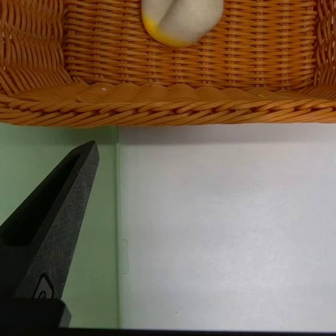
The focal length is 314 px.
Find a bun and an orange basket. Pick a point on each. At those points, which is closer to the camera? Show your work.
Bun: at (182, 12), depth: about 23.8 cm
Orange basket: at (187, 106), depth: about 19.5 cm
Depths: 19.5 < 23.8
Answer: orange basket
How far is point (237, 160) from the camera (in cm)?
29.2
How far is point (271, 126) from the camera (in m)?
0.295
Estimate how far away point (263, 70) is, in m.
0.276
